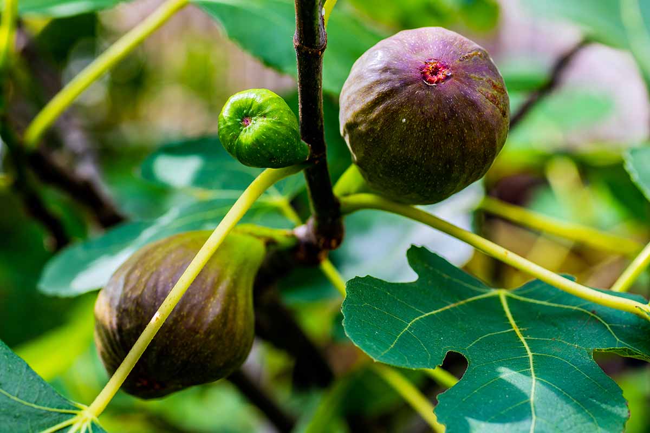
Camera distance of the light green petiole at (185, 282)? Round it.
Estimated at 22 cm.

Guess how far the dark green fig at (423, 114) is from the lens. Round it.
Close to 23 cm.

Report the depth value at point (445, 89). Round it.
Depth: 23 cm.

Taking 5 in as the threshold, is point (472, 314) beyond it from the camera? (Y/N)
Y

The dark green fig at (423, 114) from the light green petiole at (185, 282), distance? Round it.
It's about 7 cm.

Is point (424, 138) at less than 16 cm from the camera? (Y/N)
N

